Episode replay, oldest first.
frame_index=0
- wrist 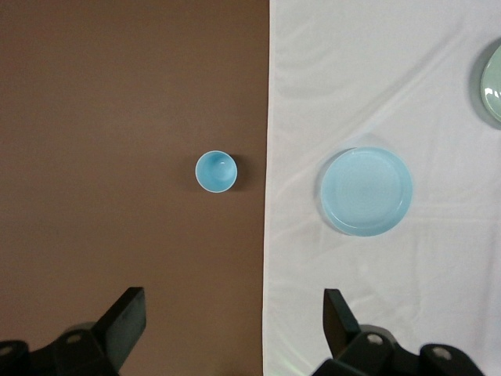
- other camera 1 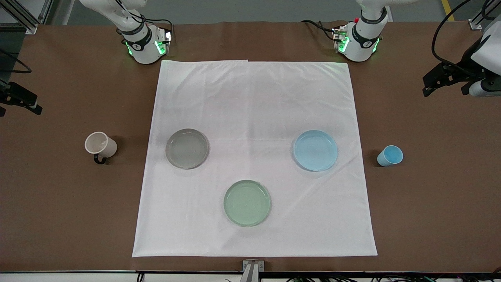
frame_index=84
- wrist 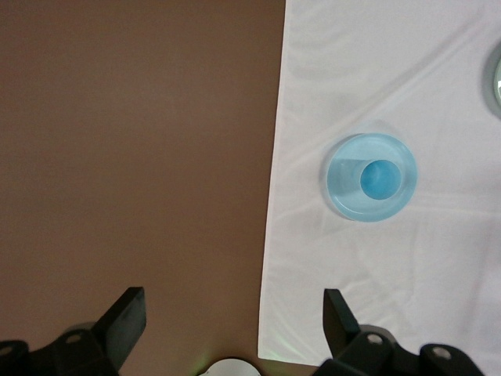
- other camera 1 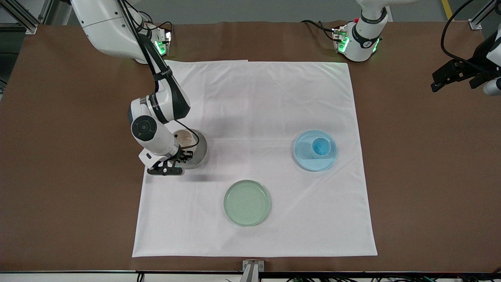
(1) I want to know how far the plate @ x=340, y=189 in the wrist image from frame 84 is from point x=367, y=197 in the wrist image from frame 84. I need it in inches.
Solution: Just about 2.4 in.
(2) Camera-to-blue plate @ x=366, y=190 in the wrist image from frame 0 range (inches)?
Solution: The blue plate @ x=366, y=190 in the wrist image from frame 0 sits about 24.6 in away.
